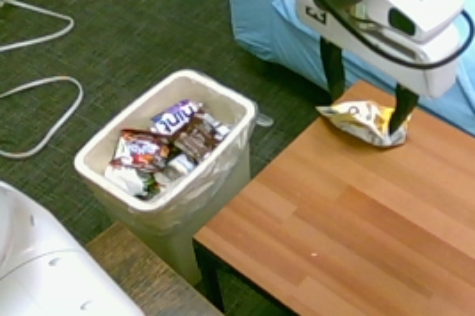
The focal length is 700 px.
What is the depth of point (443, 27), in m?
0.662
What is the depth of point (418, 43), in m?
0.663
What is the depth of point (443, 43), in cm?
66.9
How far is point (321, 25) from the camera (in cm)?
77.3
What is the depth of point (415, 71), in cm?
70.1
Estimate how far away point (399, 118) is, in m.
0.778
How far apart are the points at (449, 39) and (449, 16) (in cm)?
2.5
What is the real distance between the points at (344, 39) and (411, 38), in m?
0.109
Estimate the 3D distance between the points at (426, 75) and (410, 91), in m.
0.048
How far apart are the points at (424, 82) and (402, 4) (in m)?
0.091
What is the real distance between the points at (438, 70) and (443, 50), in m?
0.020
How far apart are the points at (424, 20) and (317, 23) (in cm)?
16.3
